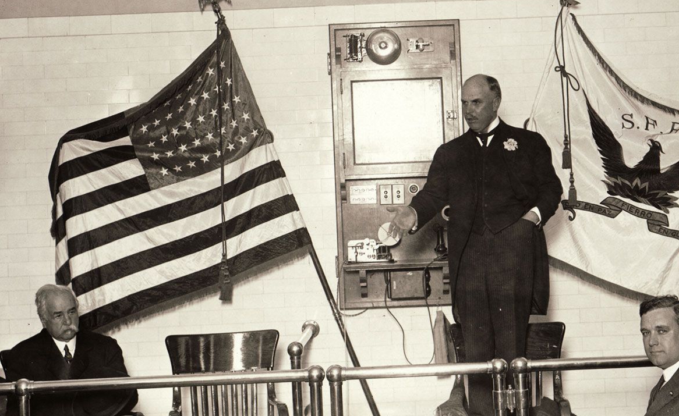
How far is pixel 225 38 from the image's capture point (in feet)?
20.7

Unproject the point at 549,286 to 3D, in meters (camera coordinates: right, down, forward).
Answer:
(1.19, 0.45, 5.60)

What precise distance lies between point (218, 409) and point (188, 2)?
2.78 meters

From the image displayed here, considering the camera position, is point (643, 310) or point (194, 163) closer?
point (643, 310)

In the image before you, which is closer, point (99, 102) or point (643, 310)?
point (643, 310)

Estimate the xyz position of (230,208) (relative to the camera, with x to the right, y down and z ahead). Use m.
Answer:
(-0.65, 0.00, 6.01)

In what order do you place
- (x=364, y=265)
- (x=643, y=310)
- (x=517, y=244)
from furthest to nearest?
1. (x=364, y=265)
2. (x=517, y=244)
3. (x=643, y=310)

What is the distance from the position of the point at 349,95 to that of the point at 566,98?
136 centimetres

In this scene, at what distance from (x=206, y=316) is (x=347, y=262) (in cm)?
96

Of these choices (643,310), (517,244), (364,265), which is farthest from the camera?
(364,265)

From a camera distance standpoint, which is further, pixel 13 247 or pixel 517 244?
pixel 13 247

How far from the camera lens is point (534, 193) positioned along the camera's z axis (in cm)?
536

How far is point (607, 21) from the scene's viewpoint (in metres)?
6.33

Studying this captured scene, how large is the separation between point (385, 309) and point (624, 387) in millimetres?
1605

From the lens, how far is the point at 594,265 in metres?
5.97

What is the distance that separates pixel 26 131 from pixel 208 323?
5.49ft

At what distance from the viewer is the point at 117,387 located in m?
3.89

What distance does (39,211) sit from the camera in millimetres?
6466

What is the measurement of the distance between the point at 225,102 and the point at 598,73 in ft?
7.61

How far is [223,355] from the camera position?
5418 millimetres

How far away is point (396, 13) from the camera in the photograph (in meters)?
6.38

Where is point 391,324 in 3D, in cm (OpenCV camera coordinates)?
(33, 74, 631)

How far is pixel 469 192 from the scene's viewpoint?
5.41 meters
